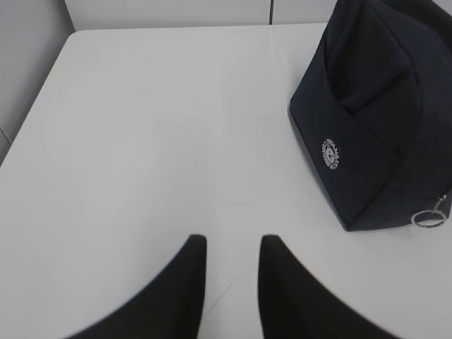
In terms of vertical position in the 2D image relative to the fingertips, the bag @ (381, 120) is further up.
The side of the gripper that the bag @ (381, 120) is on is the right.
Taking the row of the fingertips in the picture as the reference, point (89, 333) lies below it.
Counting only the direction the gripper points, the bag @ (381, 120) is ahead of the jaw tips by 7.9 in.
